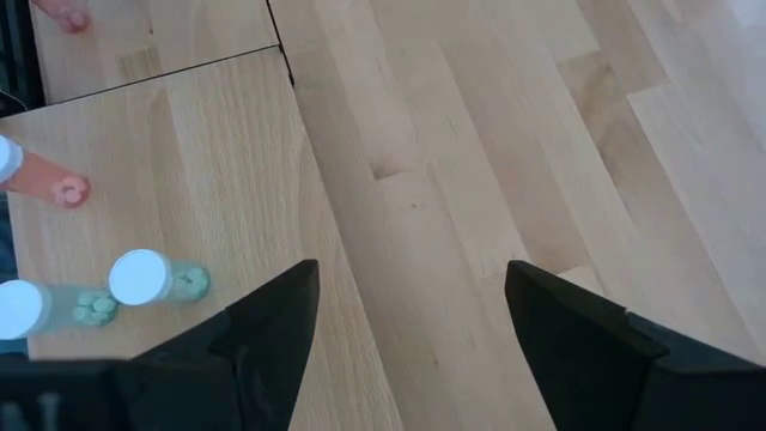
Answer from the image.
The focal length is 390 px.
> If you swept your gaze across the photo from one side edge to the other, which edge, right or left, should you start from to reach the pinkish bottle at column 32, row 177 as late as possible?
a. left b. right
b
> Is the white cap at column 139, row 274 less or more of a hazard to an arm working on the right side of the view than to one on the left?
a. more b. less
b
